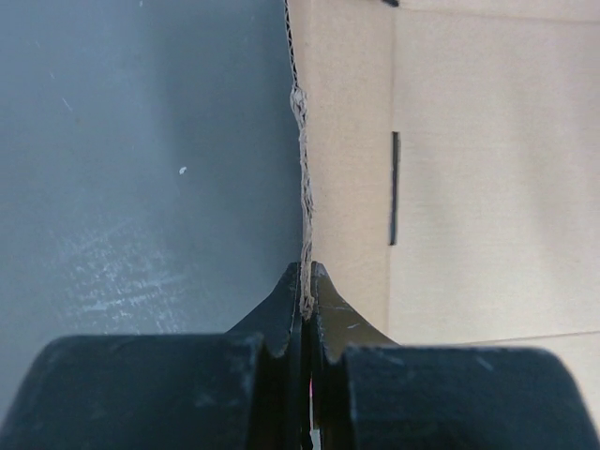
> Range to the point at (431, 172)?
19.9 cm.
> Range to the point at (549, 115)?
20.5 cm.
> Range to the point at (335, 234)?
19.3 cm.
> Range to the point at (130, 129)?
17.4 cm.
